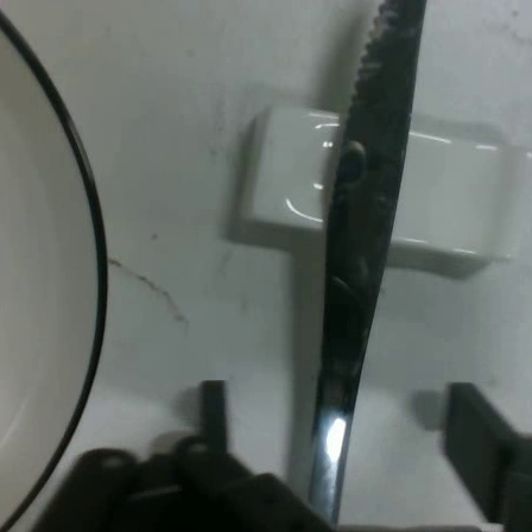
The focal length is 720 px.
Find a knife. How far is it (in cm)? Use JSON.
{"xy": [375, 133], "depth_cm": 18.3}
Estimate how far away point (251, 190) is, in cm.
19.1
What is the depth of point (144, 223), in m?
0.197
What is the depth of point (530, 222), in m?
0.204
